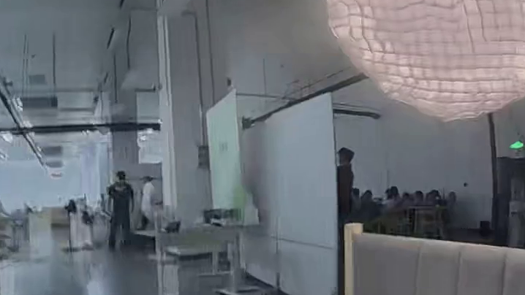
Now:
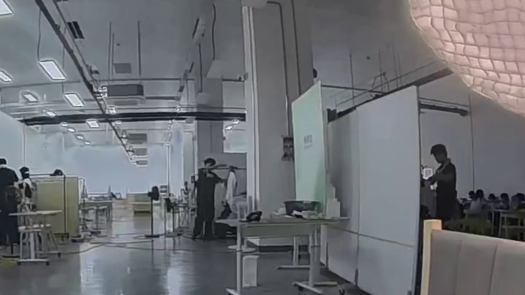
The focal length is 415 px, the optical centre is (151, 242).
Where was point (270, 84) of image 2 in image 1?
[184, 93]
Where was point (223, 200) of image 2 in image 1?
[140, 211]
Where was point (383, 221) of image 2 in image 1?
[301, 225]
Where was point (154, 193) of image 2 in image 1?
[71, 206]
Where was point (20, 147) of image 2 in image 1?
out of view
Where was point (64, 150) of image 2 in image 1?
out of view
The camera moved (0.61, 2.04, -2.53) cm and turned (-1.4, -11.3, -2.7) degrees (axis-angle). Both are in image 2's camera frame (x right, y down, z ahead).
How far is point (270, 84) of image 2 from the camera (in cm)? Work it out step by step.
In image 1: (184, 93)
Lens distortion: too large to triangulate
Depth by eye ≈ 613.6 cm
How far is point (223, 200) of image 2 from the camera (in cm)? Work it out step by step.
In image 1: (140, 211)
Lens distortion: small
Corrected for the turn = (140, 211) rotated by (1.4, 11.3, 2.7) degrees = (224, 202)
Shift in y = 202 - 200 = 2 px, too small to triangulate
Depth by eye ≈ 738.3 cm
